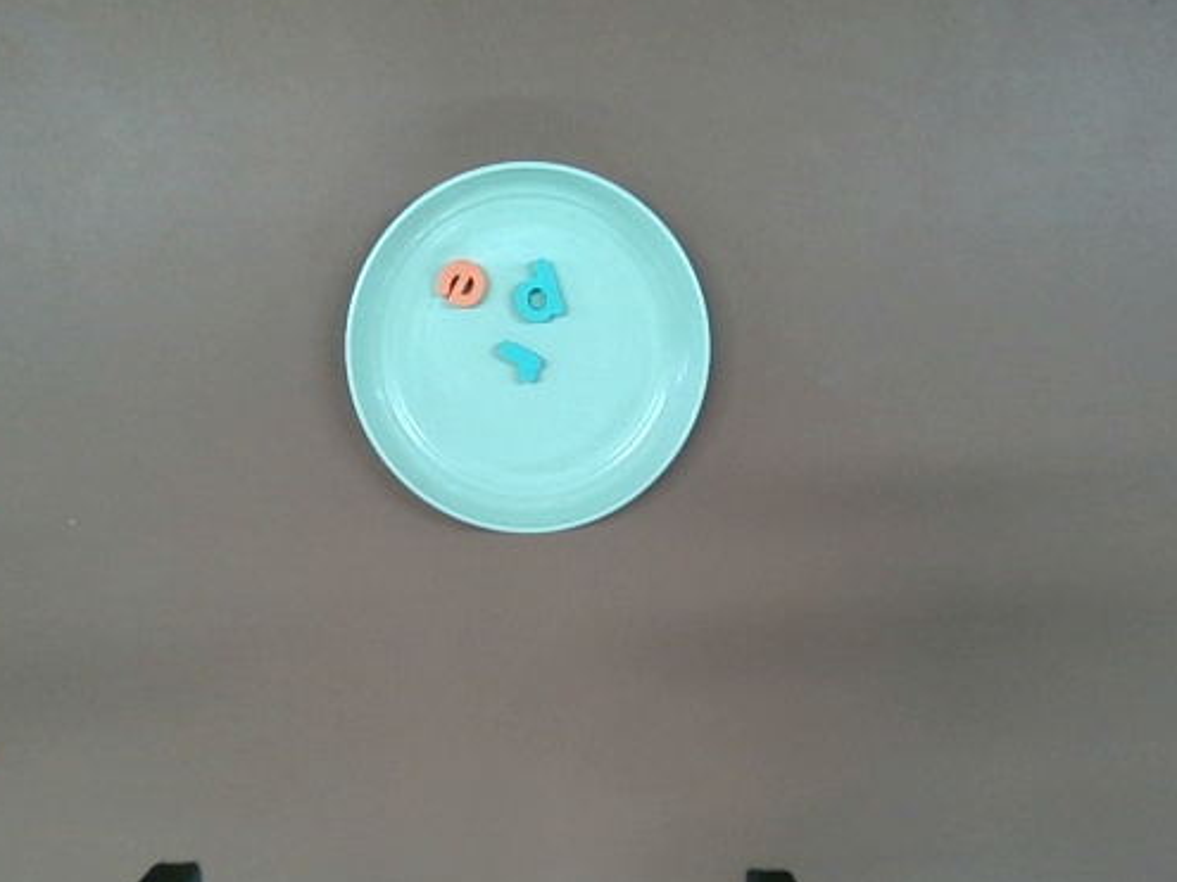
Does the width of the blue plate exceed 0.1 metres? Yes
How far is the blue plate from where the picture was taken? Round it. 0.54 metres
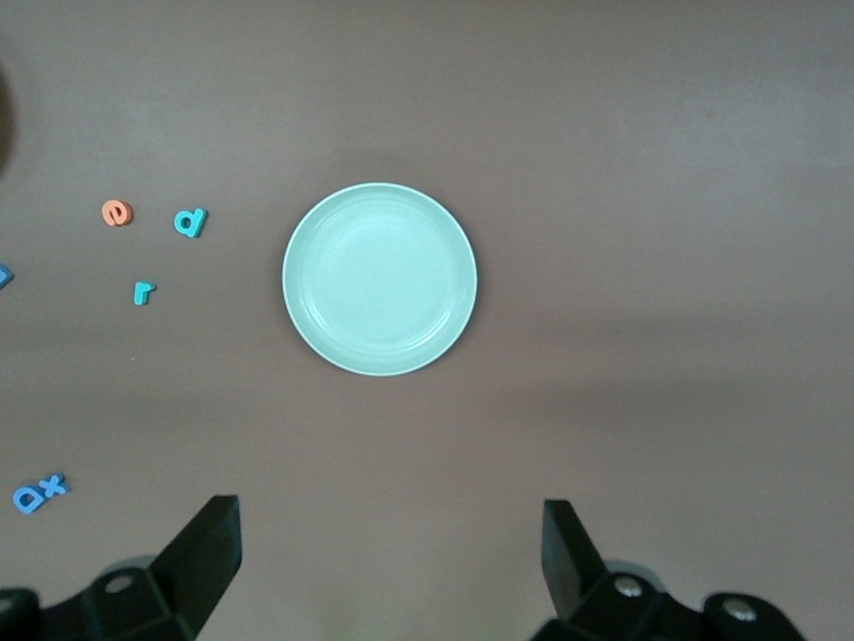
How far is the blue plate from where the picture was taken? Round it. 0.55 metres
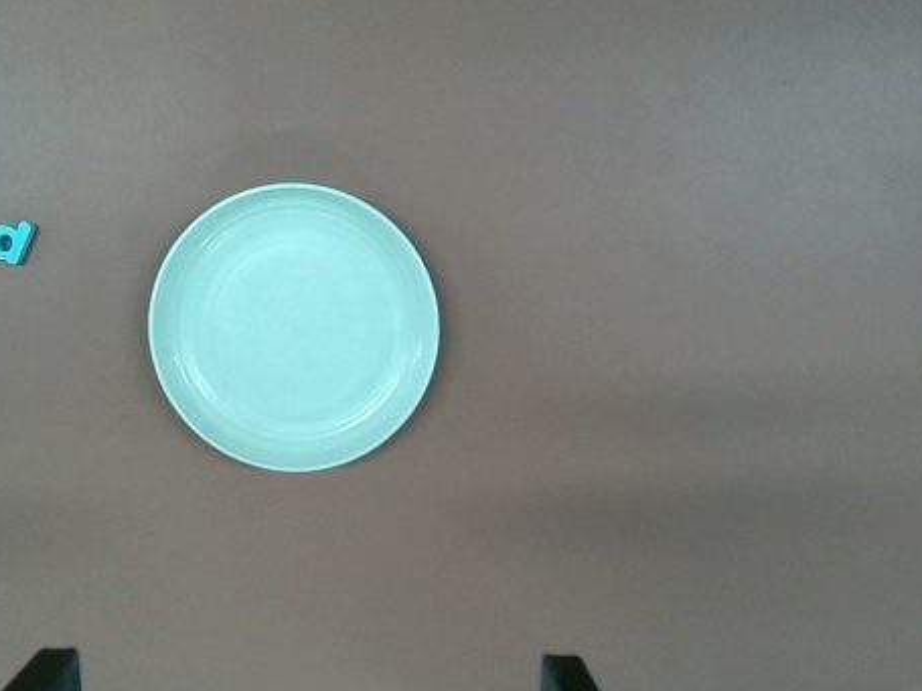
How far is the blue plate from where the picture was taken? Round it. 0.56 metres
